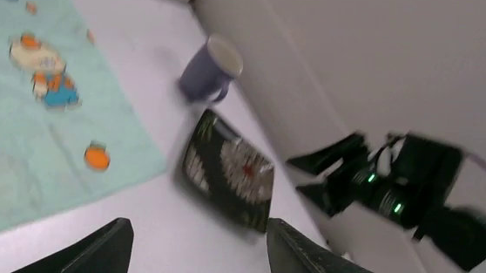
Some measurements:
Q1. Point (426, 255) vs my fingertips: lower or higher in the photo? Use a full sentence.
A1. Point (426, 255) is lower in the photo.

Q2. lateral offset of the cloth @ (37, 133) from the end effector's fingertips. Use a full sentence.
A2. The lateral shift required before the jaws line up with the cloth @ (37, 133) is 8.0 in to the left.

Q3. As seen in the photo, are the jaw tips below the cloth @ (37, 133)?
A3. Yes.

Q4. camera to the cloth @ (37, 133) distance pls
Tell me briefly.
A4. The cloth @ (37, 133) appears at a camera distance of 16.0 in.

